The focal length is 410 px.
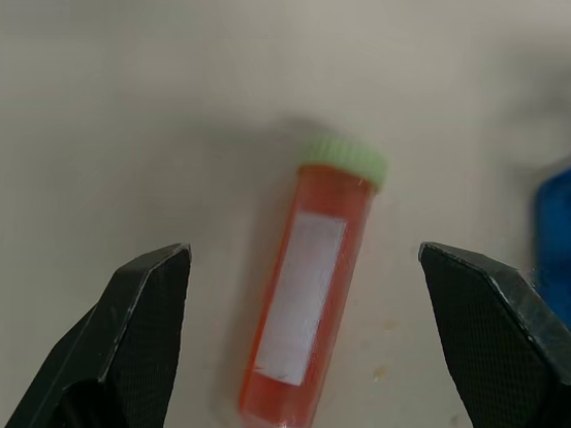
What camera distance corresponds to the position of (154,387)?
72 mm

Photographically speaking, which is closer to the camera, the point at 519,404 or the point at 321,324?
the point at 519,404

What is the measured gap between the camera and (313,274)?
0.150 metres

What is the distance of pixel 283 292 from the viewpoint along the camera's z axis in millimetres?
151

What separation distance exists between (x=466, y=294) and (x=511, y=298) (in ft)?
0.037

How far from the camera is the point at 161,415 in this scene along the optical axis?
0.075 metres

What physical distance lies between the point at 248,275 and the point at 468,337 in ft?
0.316

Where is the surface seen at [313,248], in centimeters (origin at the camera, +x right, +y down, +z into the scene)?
(1.0, 1.3, 15.2)

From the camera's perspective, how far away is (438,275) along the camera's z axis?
0.309ft

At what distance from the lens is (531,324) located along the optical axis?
0.065 metres

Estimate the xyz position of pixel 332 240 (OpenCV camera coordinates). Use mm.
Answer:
(18, 10, 152)

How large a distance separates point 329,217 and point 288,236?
0.018 m

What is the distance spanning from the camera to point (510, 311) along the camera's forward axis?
0.221ft

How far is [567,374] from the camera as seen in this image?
5.7 cm

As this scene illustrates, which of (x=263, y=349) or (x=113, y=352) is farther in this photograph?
(x=263, y=349)

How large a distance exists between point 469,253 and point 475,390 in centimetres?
2.8

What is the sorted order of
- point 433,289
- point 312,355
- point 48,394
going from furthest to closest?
point 312,355 > point 433,289 > point 48,394

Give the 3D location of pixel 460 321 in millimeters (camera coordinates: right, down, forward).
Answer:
(35, 22, 83)

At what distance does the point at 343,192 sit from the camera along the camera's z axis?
6.06 inches

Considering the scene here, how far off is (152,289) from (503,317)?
0.061 m

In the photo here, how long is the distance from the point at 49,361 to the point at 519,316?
0.245 ft

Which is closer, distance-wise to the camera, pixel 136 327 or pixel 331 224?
pixel 136 327

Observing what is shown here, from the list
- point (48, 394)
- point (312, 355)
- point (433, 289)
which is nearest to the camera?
point (48, 394)
